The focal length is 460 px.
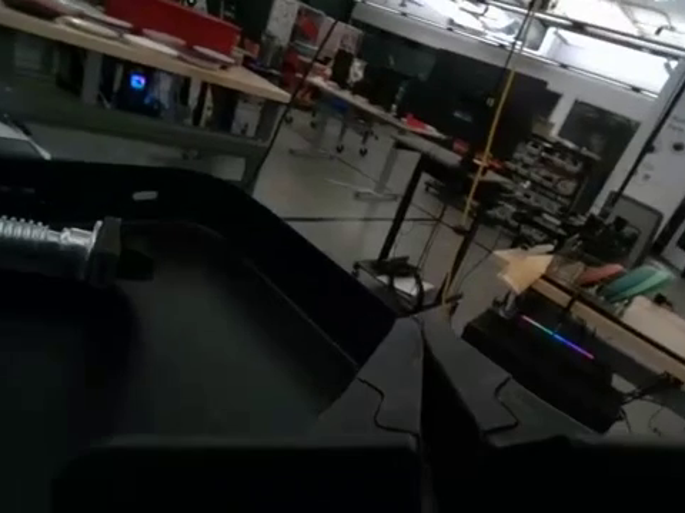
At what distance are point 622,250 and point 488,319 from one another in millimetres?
903

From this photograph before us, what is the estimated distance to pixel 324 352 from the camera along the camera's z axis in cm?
24.4

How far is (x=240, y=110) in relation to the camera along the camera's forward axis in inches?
121.38

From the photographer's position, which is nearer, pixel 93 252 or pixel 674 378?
pixel 93 252

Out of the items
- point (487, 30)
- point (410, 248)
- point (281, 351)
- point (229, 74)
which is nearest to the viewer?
point (281, 351)

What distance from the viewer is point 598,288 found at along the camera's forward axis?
6.466 ft

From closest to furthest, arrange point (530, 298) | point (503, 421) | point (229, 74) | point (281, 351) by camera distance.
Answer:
point (503, 421) → point (281, 351) → point (530, 298) → point (229, 74)

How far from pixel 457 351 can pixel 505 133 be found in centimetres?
287.0

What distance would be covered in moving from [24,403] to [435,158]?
2.723 m

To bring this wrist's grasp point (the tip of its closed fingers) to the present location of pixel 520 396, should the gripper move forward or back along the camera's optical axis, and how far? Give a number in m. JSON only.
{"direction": "back", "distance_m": 0.040}

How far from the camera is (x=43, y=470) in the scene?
14.4 centimetres

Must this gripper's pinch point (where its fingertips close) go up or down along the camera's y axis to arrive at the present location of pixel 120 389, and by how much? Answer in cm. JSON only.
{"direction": "down", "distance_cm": 3.2}

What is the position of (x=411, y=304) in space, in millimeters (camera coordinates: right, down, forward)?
(423, 290, 2818)

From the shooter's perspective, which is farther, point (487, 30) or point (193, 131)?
point (487, 30)

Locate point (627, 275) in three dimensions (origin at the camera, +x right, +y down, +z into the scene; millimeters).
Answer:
(1227, 83, 1939)

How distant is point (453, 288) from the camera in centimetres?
313.0

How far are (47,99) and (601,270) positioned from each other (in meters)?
2.615

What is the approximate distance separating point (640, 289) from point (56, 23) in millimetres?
2546

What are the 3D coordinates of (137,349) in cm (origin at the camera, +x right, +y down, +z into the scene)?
(-8.8, 4.0, 20.4)

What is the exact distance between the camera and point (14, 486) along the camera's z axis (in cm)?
13.8

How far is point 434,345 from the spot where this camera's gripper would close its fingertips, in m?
0.019

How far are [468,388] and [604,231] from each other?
8.613 ft

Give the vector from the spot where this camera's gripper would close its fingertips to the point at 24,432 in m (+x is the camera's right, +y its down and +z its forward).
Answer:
(-0.118, 0.037, 0.045)

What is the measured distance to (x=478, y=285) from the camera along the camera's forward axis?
326.3 cm

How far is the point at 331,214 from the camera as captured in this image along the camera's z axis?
3700 mm

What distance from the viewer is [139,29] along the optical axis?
2307mm

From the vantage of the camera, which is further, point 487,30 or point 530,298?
point 487,30
